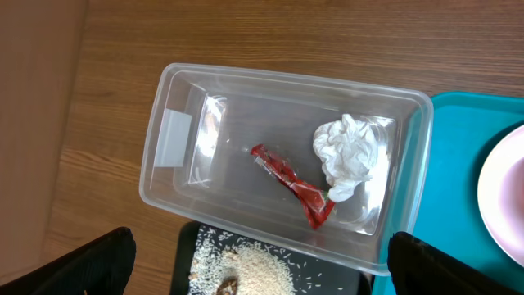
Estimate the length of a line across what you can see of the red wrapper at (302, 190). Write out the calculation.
True size ≈ 12.9 cm
Endpoints: (264, 145), (326, 218)
Apparent size = √((326 − 264)² + (218 − 145)²) = 96 px
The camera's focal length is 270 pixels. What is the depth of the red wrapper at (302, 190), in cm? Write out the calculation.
Distance from the camera = focal length × true size / apparent size = 270 × 12.9 / 96 = 36.3 cm
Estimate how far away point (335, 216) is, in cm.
36.8
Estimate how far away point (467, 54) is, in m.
0.336
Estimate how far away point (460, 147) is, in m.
0.329
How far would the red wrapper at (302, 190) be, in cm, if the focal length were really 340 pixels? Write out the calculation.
Distance from the camera = focal length × true size / apparent size = 340 × 12.9 / 96 = 45.7 cm
